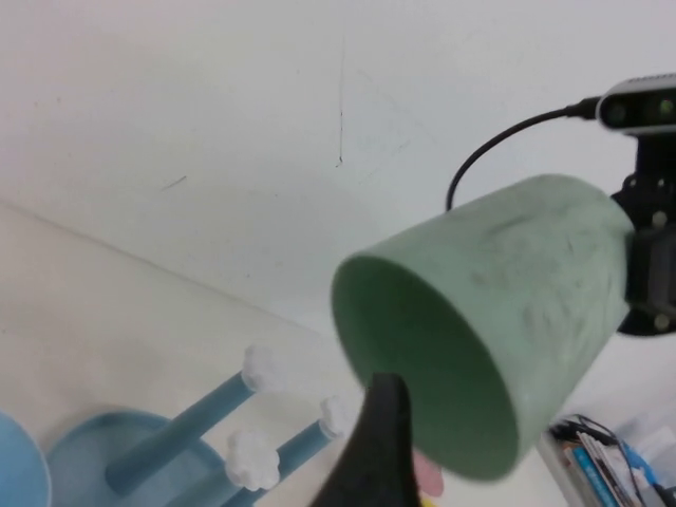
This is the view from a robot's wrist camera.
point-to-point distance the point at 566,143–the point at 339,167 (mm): 286
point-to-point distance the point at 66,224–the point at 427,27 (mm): 366
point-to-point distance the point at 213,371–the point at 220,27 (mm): 323
